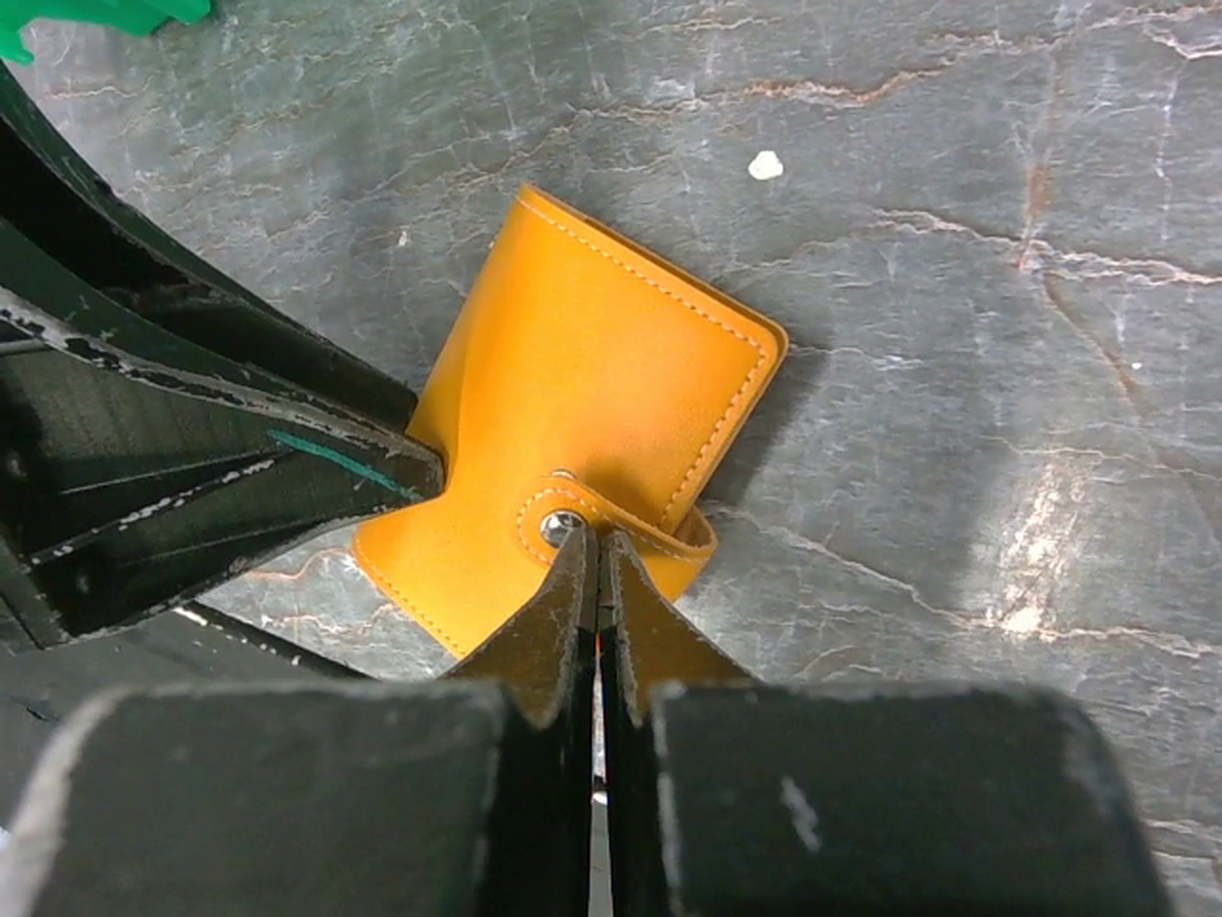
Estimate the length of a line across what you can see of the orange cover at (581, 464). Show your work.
Actual size ~ 7.7 cm
Opposite edges: (426, 388), (709, 527)
Apparent size = sqrt((709 - 426)**2 + (527 - 388)**2) = 315 px
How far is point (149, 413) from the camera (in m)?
0.135
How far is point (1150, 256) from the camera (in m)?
0.136
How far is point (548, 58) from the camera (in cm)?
18.3
